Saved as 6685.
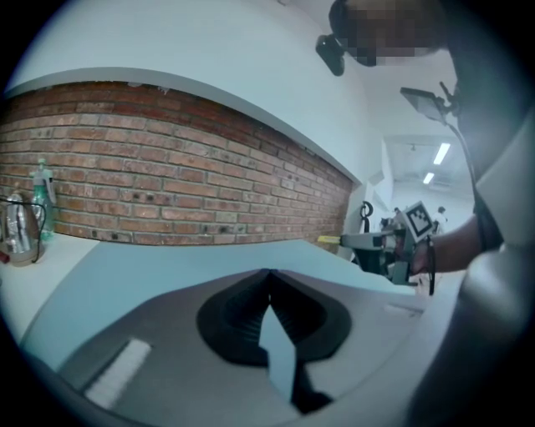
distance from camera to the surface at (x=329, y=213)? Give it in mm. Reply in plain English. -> 1180 mm, roughly.
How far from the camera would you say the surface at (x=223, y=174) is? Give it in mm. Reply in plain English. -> Approximately 553 mm.
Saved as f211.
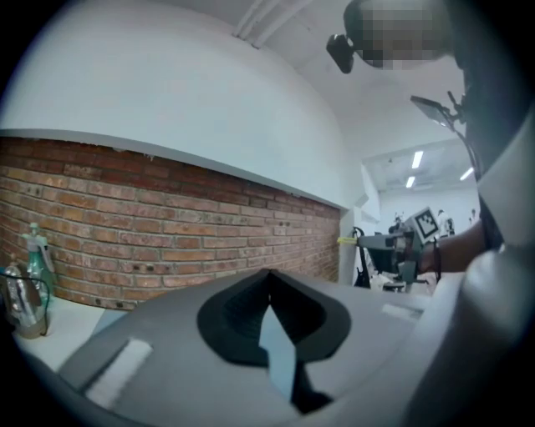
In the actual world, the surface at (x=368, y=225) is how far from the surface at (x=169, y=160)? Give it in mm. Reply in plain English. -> Around 4256 mm, point to point.
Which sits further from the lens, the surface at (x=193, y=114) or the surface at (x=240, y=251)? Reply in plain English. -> Looks like the surface at (x=240, y=251).
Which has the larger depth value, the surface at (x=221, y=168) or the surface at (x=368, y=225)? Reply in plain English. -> The more distant is the surface at (x=368, y=225).
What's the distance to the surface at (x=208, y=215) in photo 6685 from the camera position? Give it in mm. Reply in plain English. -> Looks like 547 mm.
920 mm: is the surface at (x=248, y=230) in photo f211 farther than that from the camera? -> No
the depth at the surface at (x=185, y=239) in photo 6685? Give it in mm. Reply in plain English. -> It's 502 mm away.
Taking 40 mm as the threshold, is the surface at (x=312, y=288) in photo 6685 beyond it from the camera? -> Yes
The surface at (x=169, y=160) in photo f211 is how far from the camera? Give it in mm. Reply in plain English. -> About 448 mm from the camera.
